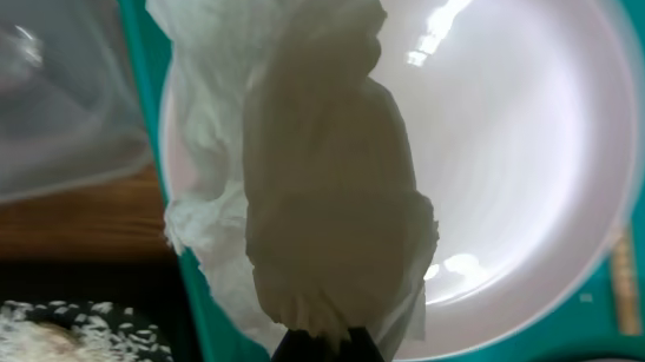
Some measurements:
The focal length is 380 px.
Work out how far point <84, 31> is from point <434, 168>. Give it in cm. -> Roughly 16.0 cm.
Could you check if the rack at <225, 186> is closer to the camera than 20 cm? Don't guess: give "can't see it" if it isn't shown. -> can't see it
What's the camera's distance to point <158, 132> in cm? -> Roughly 16.6 cm.
From the camera, how far is the crumpled white napkin at <317, 175> in cm? Don't guess: give "can't see it" if it isn't shown. -> Roughly 9.4 cm.
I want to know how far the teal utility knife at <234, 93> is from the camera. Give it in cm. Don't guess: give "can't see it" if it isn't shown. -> can't see it
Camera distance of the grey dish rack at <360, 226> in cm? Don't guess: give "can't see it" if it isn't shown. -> can't see it
